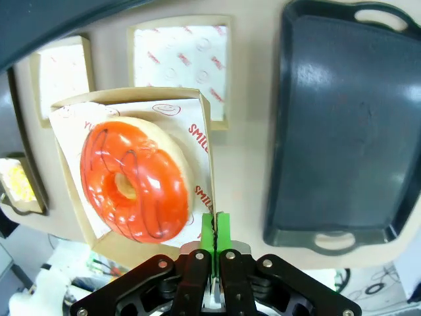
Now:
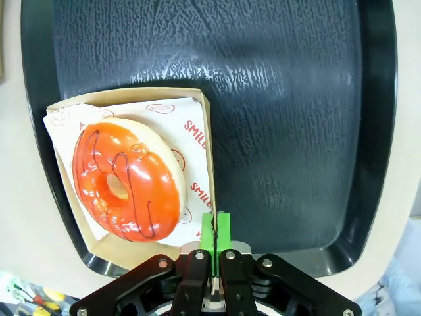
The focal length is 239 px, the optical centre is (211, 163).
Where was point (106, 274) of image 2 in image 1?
[275, 245]
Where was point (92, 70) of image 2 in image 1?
[312, 136]
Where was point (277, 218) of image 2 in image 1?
[369, 213]
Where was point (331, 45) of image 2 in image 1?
[411, 141]
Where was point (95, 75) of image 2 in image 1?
[313, 139]
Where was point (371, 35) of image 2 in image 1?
out of view
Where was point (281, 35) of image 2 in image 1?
[395, 137]
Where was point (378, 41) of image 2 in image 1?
out of view
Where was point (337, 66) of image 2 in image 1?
[410, 150]
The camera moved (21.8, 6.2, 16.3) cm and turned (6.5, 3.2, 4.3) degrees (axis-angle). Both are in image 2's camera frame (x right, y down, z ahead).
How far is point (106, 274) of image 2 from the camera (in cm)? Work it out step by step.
Same point in image 1: (275, 245)
Lens distortion: too large to triangulate
Estimated depth ≈ 22.0 cm
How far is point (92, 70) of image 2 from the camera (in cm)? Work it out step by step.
Same point in image 1: (312, 136)
Lens distortion: too large to triangulate
Estimated depth ≈ 16.3 cm
